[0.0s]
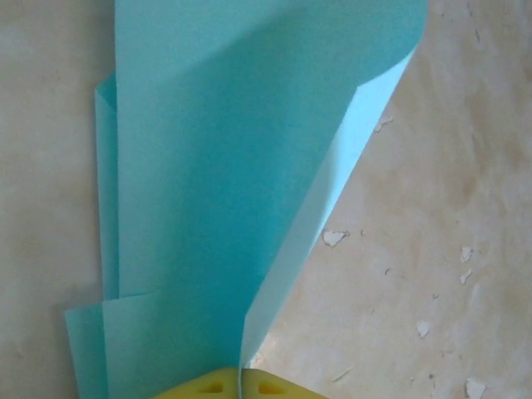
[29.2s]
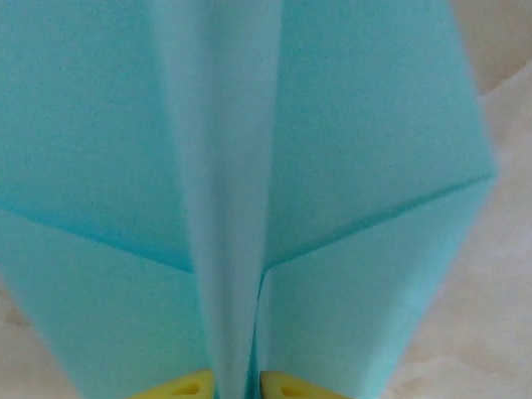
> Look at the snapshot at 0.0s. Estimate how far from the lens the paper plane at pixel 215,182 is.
10.1 cm
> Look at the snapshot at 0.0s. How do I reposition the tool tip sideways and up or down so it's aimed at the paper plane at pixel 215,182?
left by 0.7 cm and up by 4.2 cm
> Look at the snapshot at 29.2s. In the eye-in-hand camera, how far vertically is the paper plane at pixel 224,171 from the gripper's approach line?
up by 4.8 cm
